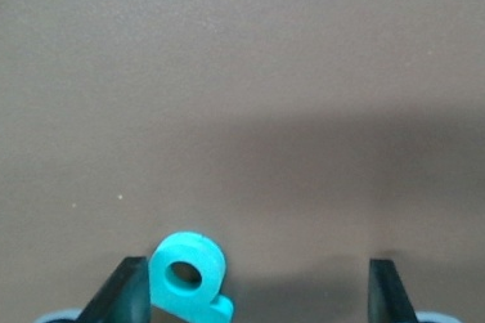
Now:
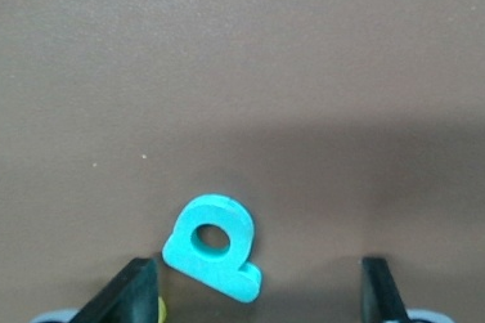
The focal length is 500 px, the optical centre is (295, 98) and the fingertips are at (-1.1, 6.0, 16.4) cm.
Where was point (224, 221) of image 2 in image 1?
[195, 259]
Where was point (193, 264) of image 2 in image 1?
[167, 299]
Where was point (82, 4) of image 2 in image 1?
[60, 54]
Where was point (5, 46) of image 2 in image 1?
out of view
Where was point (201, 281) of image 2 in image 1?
[175, 314]
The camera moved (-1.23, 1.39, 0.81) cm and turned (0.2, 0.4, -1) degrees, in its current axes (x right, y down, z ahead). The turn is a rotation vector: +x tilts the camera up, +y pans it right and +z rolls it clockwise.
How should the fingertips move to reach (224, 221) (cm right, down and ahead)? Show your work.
Same point in image 1: (195, 259)
Lens distortion: small
Without the rotation = (195, 259) rotated by (-0.2, -0.4, 1) degrees = (188, 259)
Shift in y = 259 − 221 = 38 px
Pixels from centre = 259 − 98 = 161 px
Depth = (focal length × move down − pixels from centre × move ahead) ÷ shift = (500 × 1.39 − 161 × 0.81) ÷ 38 = (695 − 130.41) ÷ 38 = 564.59 ÷ 38 = 14.9 cm
Right of the camera = (x − centre x) × depth ÷ focal length = (224 − 295) × 14.9 ÷ 500 = -2.1 cm
Down from the camera = (y − centre y) × depth ÷ focal length = (221 − 98) × 14.9 ÷ 500 = 3.7 cm
Offset = (right, down, depth) − fingertips = (-2.1, 3.7, 14.9) − (-1.1, 6.0, 16.4) = (-1.0, -2.3, -1.5) cm
Between the fingers? no
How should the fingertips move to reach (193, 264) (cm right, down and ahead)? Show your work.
Same point in image 1: (167, 299)
Lens distortion: small
Without the rotation = (167, 299) rotated by (-0.2, -0.4, 1) degrees = (160, 299)
Shift in y = 299 − 264 = 35 px
Pixels from centre = 299 − 98 = 201 px
Depth = (focal length × move down − pixels from centre × move ahead) ÷ shift = (500 × 1.39 − 201 × 0.81) ÷ 35 = (695 − 162.81) ÷ 35 = 532.19 ÷ 35 = 15.2 cm
Right of the camera = (x − centre x) × depth ÷ focal length = (193 − 295) × 15.2 ÷ 500 = -3.1 cm
Down from the camera = (y − centre y) × depth ÷ focal length = (264 − 98) × 15.2 ÷ 500 = 5.0 cm
Offset = (right, down, depth) − fingertips = (-3.1, 5.0, 15.2) − (-1.1, 6.0, 16.4) = (-2.0, -1.0, -1.2) cm
Between the fingers? maybe
